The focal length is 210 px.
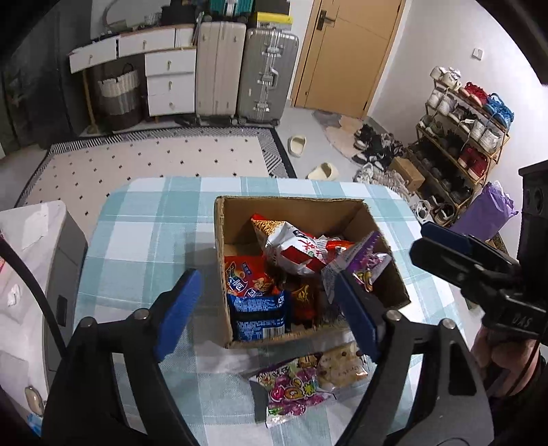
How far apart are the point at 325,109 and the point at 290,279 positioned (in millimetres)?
2330

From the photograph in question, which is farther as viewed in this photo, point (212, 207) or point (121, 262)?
point (212, 207)

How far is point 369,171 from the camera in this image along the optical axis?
1307 millimetres

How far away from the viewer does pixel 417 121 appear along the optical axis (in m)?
1.544

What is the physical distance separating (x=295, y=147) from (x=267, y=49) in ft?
2.379

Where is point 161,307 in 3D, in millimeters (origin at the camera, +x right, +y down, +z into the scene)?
(-46, 40, 77)

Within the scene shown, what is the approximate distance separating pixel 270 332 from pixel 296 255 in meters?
0.093

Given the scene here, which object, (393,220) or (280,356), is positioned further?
(393,220)

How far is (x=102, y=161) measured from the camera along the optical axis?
1.020 m

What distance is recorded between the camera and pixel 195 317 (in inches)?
9.26

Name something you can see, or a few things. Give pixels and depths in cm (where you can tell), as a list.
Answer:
- patterned rug (147, 154): 110.4 cm
- pale biscuit pack (343, 369): 20.4 cm
- pink candy pack (291, 389): 16.6 cm
- table (144, 233): 29.8 cm
- shoe rack (459, 127)
- open cardboard box (295, 206): 26.0 cm

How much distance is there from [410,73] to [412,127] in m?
0.630

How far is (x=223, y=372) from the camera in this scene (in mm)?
196

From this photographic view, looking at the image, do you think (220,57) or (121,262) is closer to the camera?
(121,262)

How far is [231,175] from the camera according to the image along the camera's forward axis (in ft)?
3.588

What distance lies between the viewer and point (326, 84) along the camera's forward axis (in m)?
1.858

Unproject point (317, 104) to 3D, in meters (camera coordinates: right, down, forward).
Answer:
(0.536, -1.214, 2.035)

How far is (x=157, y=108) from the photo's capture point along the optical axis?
1238 millimetres
